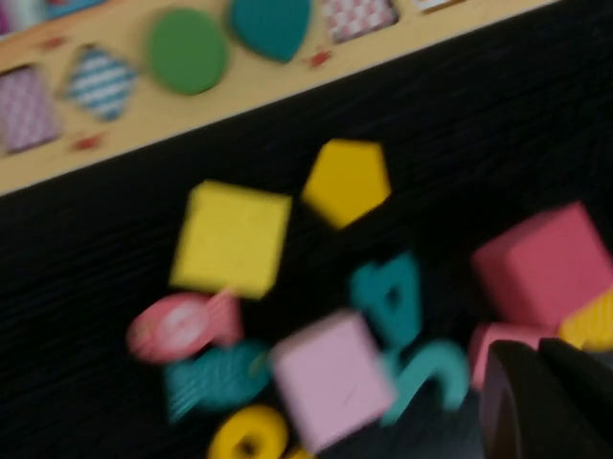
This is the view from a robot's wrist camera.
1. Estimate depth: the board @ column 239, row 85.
255mm
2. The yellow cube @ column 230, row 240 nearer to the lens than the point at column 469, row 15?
yes
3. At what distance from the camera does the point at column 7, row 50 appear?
243mm
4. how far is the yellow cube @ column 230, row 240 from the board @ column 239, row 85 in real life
71mm
